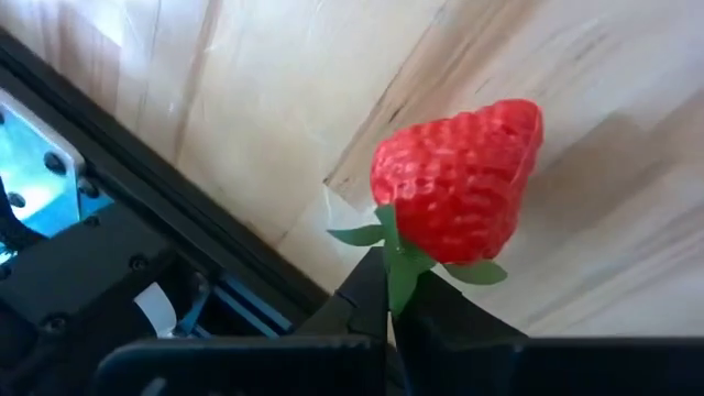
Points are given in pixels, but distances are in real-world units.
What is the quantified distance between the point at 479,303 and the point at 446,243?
0.06 m

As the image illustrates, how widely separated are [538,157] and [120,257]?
13.1 cm

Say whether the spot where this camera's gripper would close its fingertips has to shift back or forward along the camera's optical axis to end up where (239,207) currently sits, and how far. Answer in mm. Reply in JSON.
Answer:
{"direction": "forward", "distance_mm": 37}

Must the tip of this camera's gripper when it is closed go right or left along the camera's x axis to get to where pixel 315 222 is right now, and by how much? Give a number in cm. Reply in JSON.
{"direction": "left", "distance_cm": 2.5}

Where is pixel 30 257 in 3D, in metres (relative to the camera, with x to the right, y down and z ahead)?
(-0.097, 0.017, 0.105)

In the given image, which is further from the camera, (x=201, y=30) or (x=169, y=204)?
(x=169, y=204)

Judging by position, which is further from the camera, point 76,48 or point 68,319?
point 76,48

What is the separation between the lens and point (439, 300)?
0.235 ft

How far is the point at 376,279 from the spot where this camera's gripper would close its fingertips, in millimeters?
28

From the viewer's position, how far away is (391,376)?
144mm

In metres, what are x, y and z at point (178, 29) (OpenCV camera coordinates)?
(-0.057, -0.056, 0.115)

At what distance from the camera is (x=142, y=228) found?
128mm

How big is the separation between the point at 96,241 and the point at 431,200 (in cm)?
11.2

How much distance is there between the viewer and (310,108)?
110mm

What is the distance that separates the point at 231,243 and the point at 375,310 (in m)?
0.09

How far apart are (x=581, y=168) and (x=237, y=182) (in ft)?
0.38

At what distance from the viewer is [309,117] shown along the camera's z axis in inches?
4.39

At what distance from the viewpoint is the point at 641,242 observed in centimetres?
9.0

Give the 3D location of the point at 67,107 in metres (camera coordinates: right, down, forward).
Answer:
(-0.117, -0.038, 0.143)

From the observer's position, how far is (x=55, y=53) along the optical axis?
0.14 metres

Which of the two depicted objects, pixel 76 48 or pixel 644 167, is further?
pixel 76 48

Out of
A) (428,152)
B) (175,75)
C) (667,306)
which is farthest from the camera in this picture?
(175,75)

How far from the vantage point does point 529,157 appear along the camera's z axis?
0.241ft

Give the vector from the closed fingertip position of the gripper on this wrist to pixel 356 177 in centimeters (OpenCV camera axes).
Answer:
(-1.0, -2.7, 0.6)

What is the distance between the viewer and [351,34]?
93 millimetres

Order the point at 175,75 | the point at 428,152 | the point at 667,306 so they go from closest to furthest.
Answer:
the point at 428,152 < the point at 667,306 < the point at 175,75

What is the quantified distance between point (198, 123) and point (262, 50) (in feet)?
0.14
